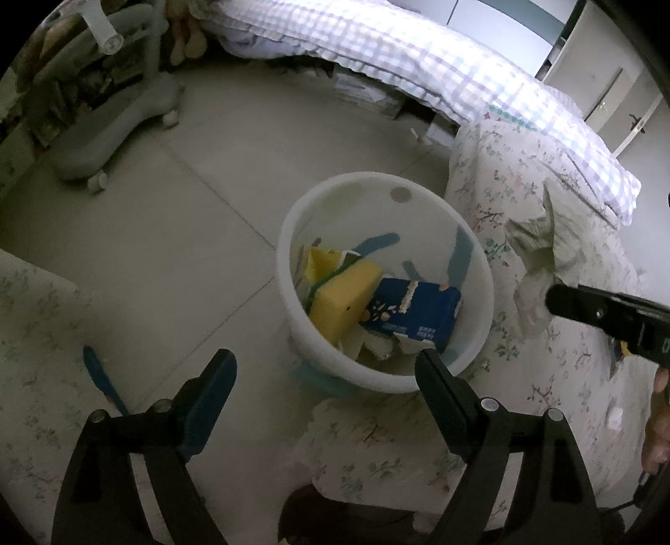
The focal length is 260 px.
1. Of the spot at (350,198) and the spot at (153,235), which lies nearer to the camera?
The spot at (350,198) is the nearer one.
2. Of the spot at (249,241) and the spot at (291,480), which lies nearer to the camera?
The spot at (291,480) is the nearer one.
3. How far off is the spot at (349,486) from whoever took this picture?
The spot at (349,486) sits about 0.197m away.
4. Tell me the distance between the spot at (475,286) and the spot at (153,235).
It comes to 0.609m.
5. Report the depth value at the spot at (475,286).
0.206m, roughly.
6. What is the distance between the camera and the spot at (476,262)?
Maybe 0.209m.
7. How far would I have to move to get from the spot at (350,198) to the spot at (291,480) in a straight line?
The distance is about 0.460m.
